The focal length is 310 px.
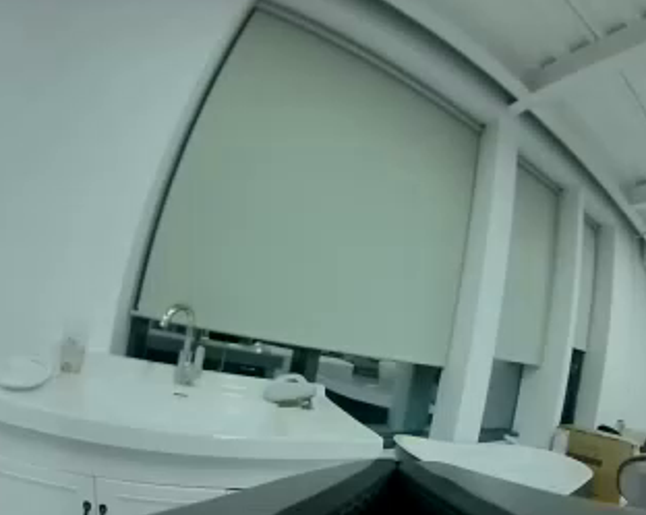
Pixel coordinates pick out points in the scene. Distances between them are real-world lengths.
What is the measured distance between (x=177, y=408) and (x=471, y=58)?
2156 mm

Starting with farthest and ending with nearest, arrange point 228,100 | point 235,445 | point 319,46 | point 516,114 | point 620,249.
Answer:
point 620,249, point 516,114, point 319,46, point 228,100, point 235,445

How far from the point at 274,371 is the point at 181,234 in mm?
1016

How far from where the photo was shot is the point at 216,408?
0.883 m

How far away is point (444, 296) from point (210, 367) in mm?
1399

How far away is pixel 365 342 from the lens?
4.759ft

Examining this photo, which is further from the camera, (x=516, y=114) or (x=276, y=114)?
(x=516, y=114)

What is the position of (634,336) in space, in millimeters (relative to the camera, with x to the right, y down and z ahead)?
(3426, 761, 2338)

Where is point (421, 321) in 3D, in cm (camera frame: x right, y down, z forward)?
(51.7, 33.6, 157.2)

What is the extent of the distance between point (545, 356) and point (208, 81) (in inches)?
106.61

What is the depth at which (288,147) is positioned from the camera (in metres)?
1.436

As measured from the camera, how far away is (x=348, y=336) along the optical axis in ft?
4.676

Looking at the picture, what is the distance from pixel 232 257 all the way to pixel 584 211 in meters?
3.054

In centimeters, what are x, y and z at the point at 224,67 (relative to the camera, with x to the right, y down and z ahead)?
(-46.9, -87.4, 137.3)

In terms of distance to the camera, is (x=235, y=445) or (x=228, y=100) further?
(x=228, y=100)

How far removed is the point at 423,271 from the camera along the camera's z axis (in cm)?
161.1

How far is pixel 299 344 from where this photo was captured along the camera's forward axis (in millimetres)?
1344

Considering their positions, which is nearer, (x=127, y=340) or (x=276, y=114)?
(x=127, y=340)

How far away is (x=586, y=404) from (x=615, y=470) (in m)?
1.262

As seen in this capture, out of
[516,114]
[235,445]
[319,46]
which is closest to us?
[235,445]

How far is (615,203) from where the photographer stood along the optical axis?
232.8 cm

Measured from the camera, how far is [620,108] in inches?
60.73

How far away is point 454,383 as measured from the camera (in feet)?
4.918
